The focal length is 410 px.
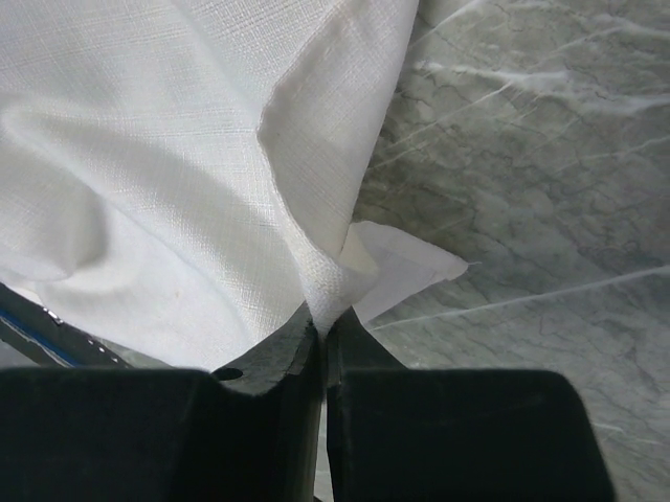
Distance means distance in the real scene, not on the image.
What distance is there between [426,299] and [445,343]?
2.7cm

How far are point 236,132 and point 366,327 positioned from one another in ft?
0.36

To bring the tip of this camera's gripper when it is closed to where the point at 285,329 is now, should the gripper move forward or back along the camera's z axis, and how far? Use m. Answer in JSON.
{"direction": "back", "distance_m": 0.047}

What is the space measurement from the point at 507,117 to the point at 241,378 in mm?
110

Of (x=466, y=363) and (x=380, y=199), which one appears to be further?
(x=466, y=363)

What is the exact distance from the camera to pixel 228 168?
0.577ft

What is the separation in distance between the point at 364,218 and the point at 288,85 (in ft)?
0.20

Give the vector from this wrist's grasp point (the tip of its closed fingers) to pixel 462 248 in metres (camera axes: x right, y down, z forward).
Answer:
(0.052, -0.019, 0.012)

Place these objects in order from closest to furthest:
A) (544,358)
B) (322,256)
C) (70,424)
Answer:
(70,424) → (322,256) → (544,358)

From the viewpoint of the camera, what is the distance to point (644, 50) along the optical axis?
10.7cm

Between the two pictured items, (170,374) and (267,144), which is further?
(267,144)

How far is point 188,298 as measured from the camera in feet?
0.74

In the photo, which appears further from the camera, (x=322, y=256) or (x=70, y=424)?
(x=322, y=256)

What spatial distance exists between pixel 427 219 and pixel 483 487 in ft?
0.45

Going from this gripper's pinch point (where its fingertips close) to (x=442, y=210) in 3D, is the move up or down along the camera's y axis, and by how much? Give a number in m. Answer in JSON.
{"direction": "up", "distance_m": 0.033}

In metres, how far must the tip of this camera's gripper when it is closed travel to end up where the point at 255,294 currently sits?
0.05

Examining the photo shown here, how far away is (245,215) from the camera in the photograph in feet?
0.60

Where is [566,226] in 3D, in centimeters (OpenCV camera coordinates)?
(7.7, -0.8, 14.1)

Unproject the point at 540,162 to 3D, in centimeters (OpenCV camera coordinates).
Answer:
(6.4, -2.8, 13.2)

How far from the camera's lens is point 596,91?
0.12 metres

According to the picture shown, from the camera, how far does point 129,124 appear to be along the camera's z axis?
183 millimetres

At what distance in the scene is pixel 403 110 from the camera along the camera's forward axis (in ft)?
0.46

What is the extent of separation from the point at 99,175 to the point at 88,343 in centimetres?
21.5

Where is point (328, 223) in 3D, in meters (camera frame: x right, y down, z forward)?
(-0.005, -0.009, 0.140)

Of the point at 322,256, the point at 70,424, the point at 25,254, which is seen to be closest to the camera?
the point at 70,424

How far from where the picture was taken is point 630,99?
0.11m

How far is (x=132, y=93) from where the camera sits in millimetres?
173
